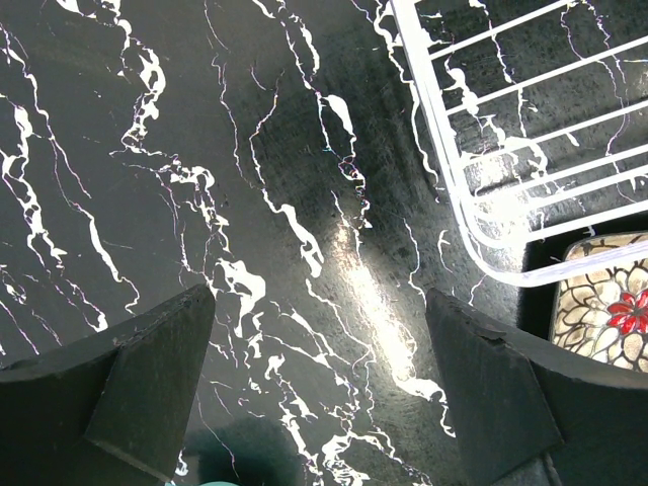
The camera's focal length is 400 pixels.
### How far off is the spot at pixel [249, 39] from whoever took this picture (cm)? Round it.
Somewhere near 24 centimeters.

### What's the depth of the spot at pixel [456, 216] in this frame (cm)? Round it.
Maybe 24 centimeters.

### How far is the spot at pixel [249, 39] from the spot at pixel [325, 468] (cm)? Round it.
roughly 30 centimeters

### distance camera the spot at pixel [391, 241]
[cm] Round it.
Approximately 25 centimeters.

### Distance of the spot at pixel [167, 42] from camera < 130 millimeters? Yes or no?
No.

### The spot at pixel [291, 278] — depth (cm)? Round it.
That's 27 centimeters.

